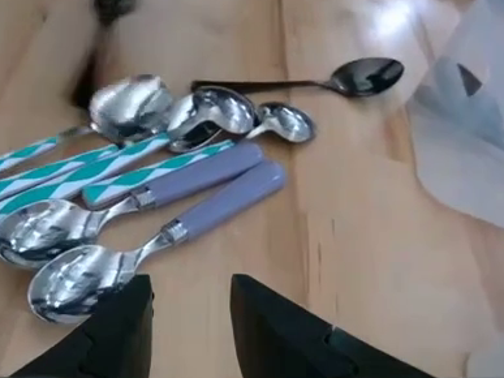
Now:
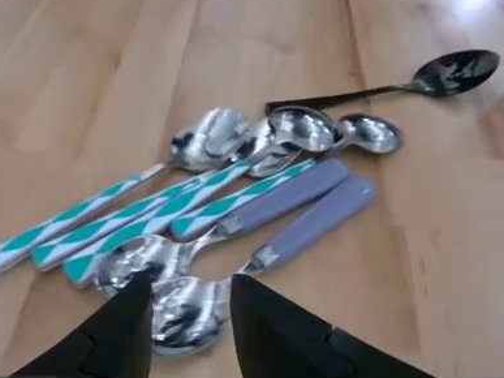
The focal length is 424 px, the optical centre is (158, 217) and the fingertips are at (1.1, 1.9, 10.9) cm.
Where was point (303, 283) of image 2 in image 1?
[210, 260]
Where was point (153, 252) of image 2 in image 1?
[58, 217]
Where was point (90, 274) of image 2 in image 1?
out of view
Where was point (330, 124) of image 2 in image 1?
[251, 109]
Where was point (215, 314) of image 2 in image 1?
[117, 284]
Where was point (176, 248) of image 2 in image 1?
[85, 215]
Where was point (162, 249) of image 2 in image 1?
[69, 215]
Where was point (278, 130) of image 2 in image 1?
[200, 108]
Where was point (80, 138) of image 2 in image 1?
out of view
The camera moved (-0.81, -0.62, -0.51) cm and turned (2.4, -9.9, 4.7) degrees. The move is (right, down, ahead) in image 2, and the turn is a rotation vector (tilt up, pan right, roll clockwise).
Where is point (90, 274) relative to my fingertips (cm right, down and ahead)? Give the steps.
Match in image 1: out of view, so can't triangulate
Depth ≈ 20.2 cm
Right of the camera = (x − centre x) × depth / focal length = (90 − 158) × 20.2 / 424 = -3.2 cm
Down from the camera = (y − centre y) × depth / focal length = (274 − 217) × 20.2 / 424 = 2.7 cm
Offset = (right, down, depth) − fingertips = (-3.2, 2.7, 20.2) − (1.1, 1.9, 10.9) = (-4.3, 0.8, 9.3) cm
Between the fingers? no
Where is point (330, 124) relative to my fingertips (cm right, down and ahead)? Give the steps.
Match in image 1: (251, 109)
Lens distortion: small
Without the rotation = (251, 109) rotated by (-2.4, 9.9, -4.7) degrees = (321, 112)
Disparity in y = 112 − 124 = -12 px
Pixels from centre = 112 − 217 = -105 px
Depth = (focal length × move down − pixels from centre × move ahead) / disparity = (424 × (-0.62) − (-105) × (-0.51)) / (-12) = (-262.88 − 53.55) / (-12) = -316.43 / (-12) = 26.4 cm
Right of the camera = (x − centre x) × depth / focal length = (330 − 158) × 26.4 / 424 = 10.7 cm
Down from the camera = (y − centre y) × depth / focal length = (124 − 217) × 26.4 / 424 = -5.8 cm
Offset = (right, down, depth) − fingertips = (10.7, -5.8, 26.4) − (1.1, 1.9, 10.9) = (9.6, -7.7, 15.5) cm
Between the fingers? no
